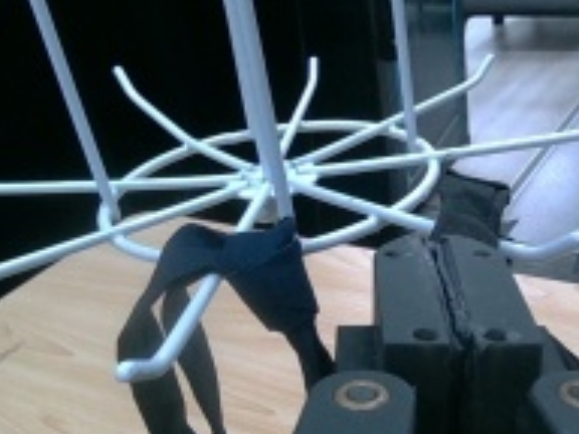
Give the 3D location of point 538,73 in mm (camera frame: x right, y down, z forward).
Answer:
(1083, -626, 2774)

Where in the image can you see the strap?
[197, 336]

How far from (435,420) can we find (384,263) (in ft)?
0.11

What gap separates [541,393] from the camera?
0.07m

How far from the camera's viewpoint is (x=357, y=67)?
146.1 centimetres

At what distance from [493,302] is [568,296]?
389 mm

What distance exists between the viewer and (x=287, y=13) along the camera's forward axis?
135.7 cm

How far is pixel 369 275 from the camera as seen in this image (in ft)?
1.66

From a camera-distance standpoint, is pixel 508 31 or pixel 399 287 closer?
pixel 399 287

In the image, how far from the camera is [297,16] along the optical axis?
136.0cm

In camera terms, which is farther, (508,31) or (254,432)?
(508,31)

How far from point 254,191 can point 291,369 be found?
256 millimetres

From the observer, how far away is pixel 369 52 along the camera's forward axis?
1445mm

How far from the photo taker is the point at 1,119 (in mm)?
1046

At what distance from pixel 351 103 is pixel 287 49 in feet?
0.66

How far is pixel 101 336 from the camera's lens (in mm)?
507

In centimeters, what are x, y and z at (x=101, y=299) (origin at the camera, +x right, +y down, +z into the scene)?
(-14.9, 6.8, 55.0)

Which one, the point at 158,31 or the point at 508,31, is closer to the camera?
the point at 158,31
